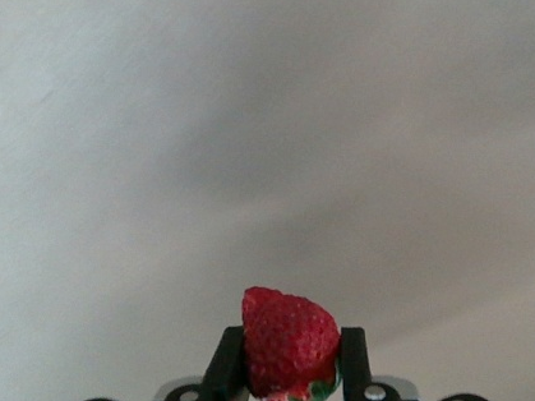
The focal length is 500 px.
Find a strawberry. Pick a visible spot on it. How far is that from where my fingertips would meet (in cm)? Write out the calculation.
Where the fingertips would meet: at (295, 350), depth: about 16.4 cm
Strawberry: at (291, 335), depth: about 14.2 cm
Ahead = object depth - fingertip depth = 14.2 - 16.4 = -2.2 cm
Right of the fingertips: about 0.1 cm
Down from the fingertips: about -1.2 cm
Total distance = sqrt(ahead^2 + right^2 + down^2) = sqrt((-2.2)^2 + 0.1^2 + (-1.2)^2) = 2.5 cm
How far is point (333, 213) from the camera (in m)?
0.271
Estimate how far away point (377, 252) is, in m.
0.283
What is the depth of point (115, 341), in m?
0.350
